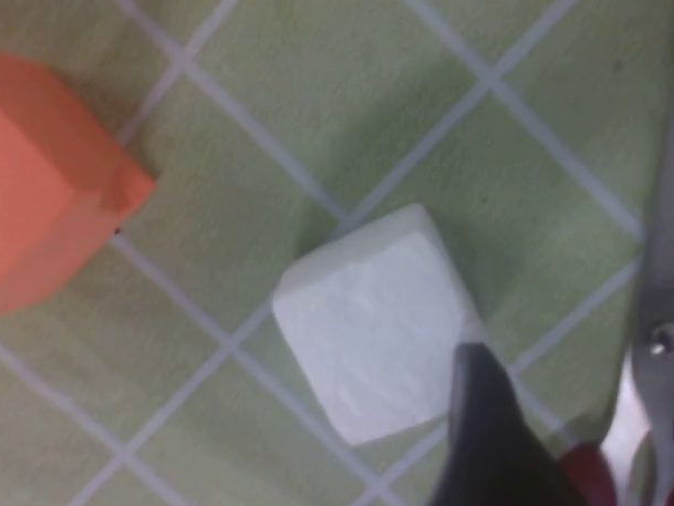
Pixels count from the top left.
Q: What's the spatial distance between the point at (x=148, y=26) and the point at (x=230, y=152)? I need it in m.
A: Around 0.039 m
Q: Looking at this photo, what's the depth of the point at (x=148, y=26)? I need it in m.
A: Around 0.180 m
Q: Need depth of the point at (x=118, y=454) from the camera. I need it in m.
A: Around 0.193 m
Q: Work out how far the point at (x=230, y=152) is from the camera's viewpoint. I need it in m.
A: Around 0.183 m
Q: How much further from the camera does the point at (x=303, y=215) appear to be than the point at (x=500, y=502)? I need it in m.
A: Around 0.115 m
